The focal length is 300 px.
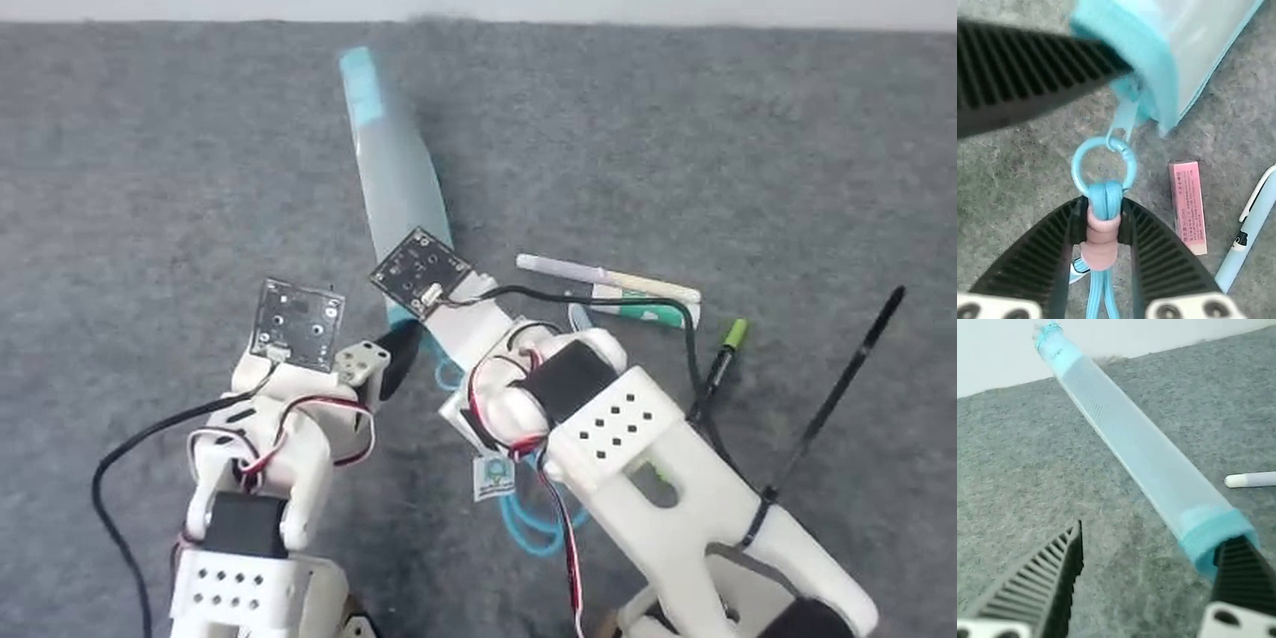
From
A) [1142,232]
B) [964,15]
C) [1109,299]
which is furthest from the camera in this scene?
[964,15]

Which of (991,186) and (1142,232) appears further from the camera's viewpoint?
(991,186)

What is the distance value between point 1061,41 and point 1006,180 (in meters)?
0.124

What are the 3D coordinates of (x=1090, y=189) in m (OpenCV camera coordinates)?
(-0.011, 0.013, 0.126)

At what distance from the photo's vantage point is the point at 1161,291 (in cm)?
8.4

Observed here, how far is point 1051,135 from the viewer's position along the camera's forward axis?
19.4 cm

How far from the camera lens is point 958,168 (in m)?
0.193

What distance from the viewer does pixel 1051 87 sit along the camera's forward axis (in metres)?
0.090

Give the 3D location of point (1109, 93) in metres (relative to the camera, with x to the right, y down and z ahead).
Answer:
(-0.004, -0.042, 0.194)

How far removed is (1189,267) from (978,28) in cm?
9.0

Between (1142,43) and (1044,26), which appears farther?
(1044,26)

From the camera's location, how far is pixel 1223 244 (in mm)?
205

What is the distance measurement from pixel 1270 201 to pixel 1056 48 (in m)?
0.172

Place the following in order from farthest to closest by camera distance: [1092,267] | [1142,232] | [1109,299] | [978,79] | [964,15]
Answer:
1. [964,15]
2. [1109,299]
3. [1092,267]
4. [1142,232]
5. [978,79]

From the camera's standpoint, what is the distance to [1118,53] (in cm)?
11.2

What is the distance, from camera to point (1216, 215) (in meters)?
0.204

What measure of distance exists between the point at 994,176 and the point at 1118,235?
0.342 feet

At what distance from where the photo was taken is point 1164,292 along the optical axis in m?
0.083

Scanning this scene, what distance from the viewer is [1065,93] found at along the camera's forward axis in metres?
0.091

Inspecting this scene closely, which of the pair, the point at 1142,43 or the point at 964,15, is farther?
the point at 964,15

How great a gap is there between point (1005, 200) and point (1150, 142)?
0.334ft

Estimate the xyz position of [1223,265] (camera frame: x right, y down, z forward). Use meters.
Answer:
(0.072, 0.071, 0.200)

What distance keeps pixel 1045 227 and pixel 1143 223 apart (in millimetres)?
37
